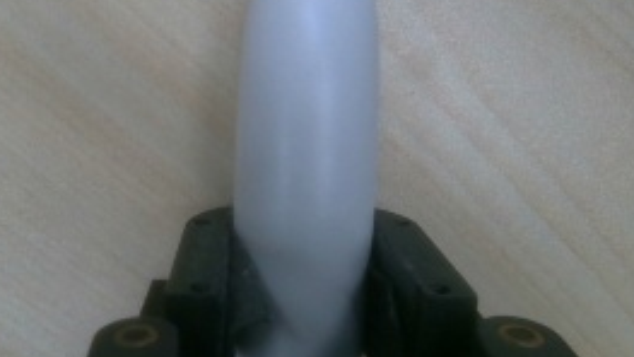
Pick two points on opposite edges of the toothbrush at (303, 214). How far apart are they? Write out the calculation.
True span: about 2.2 cm
Edge pixels: (234, 212), (371, 217)
Span in the image = sqrt((371 - 234)^2 + (217 - 212)^2) = 137 px
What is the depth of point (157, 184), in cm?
10.9
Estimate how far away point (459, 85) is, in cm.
10.3
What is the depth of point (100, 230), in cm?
11.1
